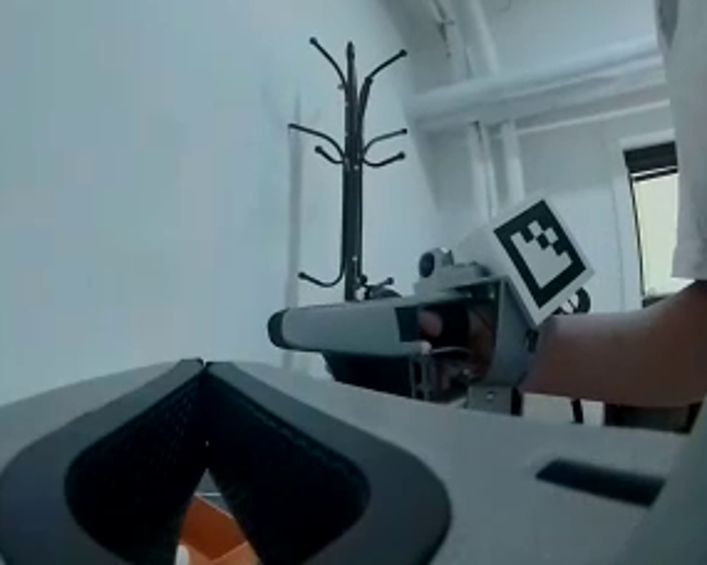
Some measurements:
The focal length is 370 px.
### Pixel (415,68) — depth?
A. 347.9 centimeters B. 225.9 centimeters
B. 225.9 centimeters

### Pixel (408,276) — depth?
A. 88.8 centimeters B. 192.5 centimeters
B. 192.5 centimeters

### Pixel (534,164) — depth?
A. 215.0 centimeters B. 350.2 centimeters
A. 215.0 centimeters

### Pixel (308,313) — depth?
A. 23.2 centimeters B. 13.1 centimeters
A. 23.2 centimeters

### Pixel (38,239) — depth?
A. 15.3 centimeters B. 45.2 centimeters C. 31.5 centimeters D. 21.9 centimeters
B. 45.2 centimeters

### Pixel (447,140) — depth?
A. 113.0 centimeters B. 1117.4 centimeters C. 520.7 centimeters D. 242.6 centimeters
D. 242.6 centimeters

